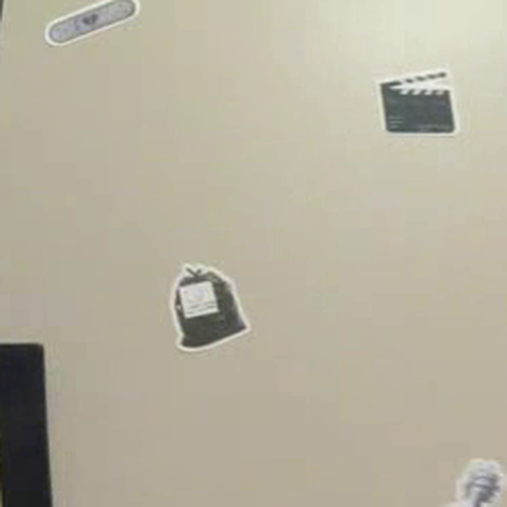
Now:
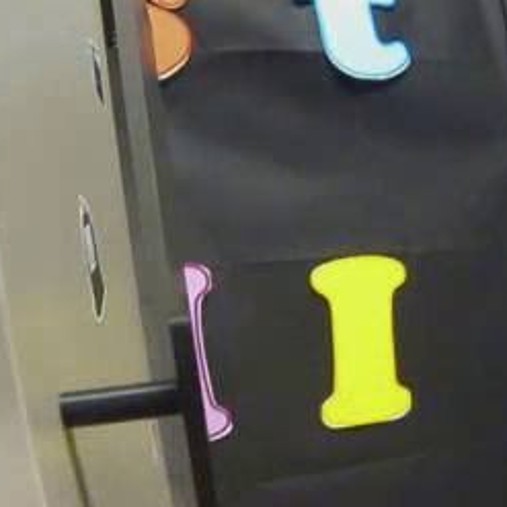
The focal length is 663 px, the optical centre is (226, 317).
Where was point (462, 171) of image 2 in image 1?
out of view
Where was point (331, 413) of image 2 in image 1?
out of view
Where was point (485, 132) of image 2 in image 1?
out of view
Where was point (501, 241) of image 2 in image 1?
out of view
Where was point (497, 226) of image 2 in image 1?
out of view
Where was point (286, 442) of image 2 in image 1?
out of view
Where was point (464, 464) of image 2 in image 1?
out of view
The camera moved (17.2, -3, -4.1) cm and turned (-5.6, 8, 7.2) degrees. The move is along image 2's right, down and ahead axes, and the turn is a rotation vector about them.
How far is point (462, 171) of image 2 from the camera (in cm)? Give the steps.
Match in image 1: out of view, so can't triangulate
Depth ≈ 99.9 cm
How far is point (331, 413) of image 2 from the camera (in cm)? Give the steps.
Match in image 1: out of view, so can't triangulate
Depth ≈ 101.0 cm
